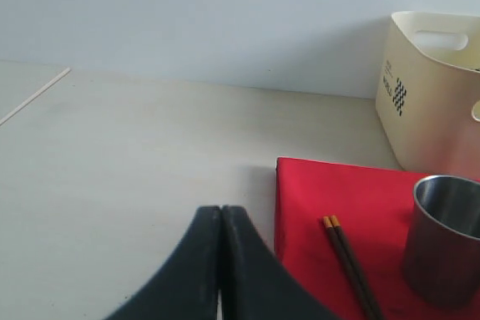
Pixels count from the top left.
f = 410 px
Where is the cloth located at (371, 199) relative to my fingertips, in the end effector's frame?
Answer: 14.5 centimeters to the right, 13.6 centimeters down, 25.0 centimeters forward
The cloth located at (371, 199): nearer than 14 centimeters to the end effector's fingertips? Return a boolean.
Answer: false
